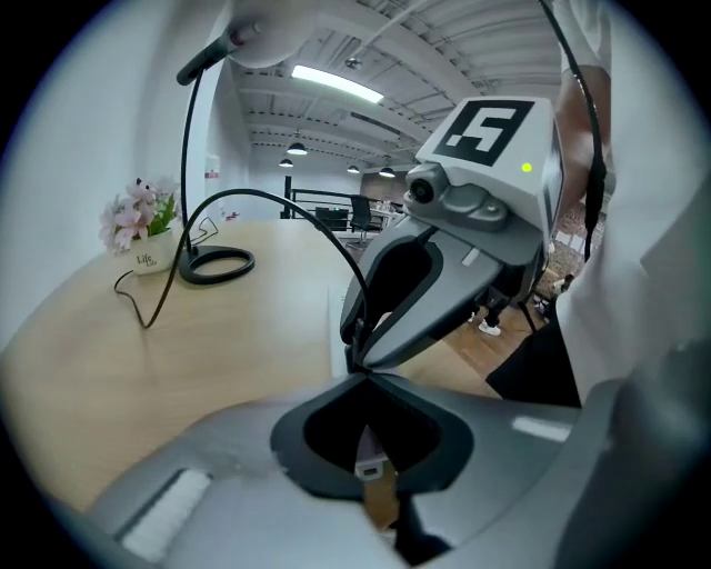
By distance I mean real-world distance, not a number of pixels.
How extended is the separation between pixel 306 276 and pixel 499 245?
27.8cm

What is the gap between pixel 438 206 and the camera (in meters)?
0.115

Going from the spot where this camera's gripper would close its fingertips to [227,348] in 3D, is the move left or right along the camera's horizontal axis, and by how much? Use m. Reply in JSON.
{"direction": "left", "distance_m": 0.142}

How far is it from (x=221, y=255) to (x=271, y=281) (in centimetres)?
17.2

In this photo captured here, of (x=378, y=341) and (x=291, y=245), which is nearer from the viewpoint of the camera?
(x=378, y=341)

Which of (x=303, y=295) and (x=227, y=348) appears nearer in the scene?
(x=227, y=348)

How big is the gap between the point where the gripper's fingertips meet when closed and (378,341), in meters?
0.017

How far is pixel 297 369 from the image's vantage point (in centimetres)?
14.3

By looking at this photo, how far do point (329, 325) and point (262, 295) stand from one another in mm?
112

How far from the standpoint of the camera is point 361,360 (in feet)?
0.379

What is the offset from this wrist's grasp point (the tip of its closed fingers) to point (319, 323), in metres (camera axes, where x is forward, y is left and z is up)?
(0.091, 0.055, 0.008)

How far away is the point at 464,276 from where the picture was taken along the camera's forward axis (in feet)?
0.335

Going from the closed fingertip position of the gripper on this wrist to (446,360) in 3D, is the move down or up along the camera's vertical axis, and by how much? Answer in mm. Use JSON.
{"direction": "down", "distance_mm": 30}

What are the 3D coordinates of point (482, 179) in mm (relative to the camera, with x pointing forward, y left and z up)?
(88, -86, 74)

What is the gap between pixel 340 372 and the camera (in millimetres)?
144

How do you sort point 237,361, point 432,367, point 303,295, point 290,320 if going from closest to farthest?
point 237,361 → point 432,367 → point 290,320 → point 303,295

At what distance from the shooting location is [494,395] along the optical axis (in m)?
0.128

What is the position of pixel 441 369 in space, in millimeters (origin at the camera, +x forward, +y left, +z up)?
(158, -89, -88)

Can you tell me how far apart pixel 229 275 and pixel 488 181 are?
0.342 metres

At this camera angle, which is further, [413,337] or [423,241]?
[423,241]

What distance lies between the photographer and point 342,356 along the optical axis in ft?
0.528

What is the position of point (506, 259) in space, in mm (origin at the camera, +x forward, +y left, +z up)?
(90, -98, 18)

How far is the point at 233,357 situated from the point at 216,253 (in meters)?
0.281

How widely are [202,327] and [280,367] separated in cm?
11.3

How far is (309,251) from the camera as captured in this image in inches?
16.06

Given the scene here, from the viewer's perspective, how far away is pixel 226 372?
12.1 cm

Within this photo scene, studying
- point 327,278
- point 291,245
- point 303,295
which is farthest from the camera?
point 291,245
